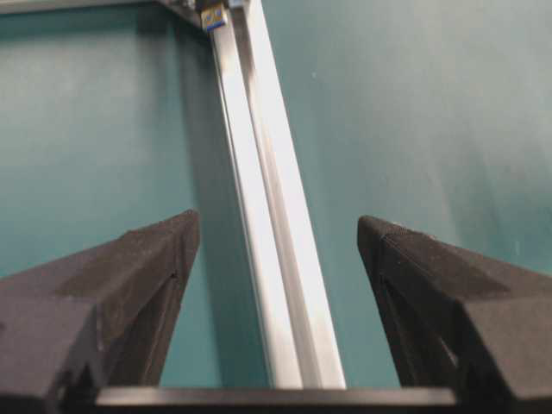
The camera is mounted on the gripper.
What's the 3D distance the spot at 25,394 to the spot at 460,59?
0.322 m.
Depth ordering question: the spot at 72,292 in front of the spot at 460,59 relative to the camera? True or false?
True.
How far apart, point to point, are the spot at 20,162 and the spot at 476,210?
0.243 m.
